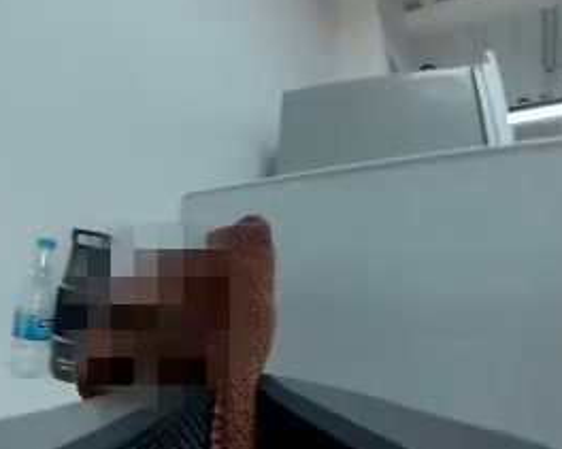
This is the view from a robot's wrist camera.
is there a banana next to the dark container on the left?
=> no, there's no banana there.
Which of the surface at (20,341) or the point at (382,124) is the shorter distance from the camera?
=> The surface at (20,341).
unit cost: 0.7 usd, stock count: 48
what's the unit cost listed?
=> 0.7 usd
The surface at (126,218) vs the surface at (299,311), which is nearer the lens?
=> The surface at (299,311).
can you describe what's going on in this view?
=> a tilted view looks past a brown, textured cloth-like thing toward pale walls and a low partition. a clear plastic bottle with a blue cap stands next to a dark container on the left, and a grey boxy object shows above the partition. part of the middle is hidden by pixelation.
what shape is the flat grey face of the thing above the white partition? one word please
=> rectangular
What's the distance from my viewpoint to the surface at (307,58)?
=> 128.0 centimetres.
